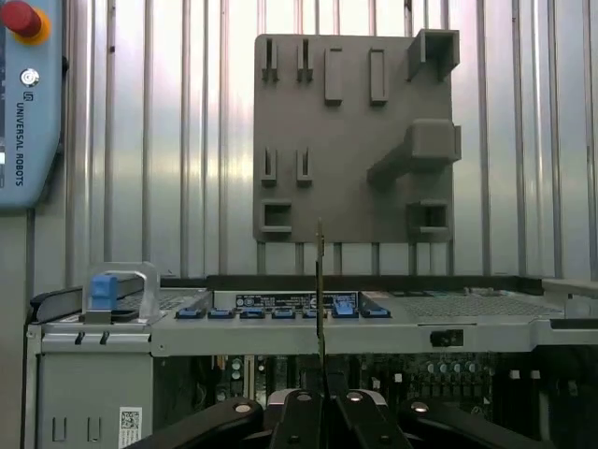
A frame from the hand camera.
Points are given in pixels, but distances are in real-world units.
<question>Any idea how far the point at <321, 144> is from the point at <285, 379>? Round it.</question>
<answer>24 cm.</answer>
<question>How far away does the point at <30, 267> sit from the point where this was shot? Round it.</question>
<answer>38 cm.</answer>
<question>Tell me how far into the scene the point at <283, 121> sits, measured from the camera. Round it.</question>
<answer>38 cm.</answer>
